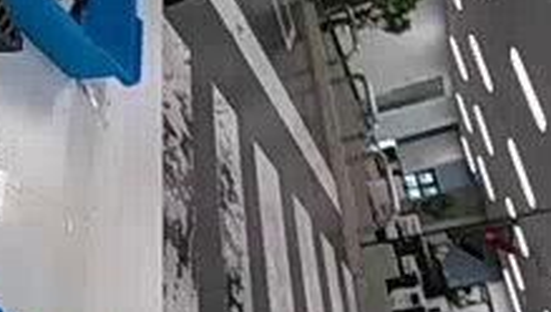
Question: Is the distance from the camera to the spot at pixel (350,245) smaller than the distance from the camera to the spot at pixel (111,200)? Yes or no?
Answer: no

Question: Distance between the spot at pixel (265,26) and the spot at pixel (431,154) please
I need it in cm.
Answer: roughly 414 centimetres

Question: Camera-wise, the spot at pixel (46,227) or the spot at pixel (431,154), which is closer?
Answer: the spot at pixel (46,227)

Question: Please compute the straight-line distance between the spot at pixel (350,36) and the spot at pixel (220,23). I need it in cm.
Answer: roughly 494 centimetres

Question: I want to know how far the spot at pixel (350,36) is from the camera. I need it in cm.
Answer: roughly 870 centimetres

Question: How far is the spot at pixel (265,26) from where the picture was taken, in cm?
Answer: roughly 566 centimetres

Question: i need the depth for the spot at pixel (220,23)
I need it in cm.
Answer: roughly 408 centimetres

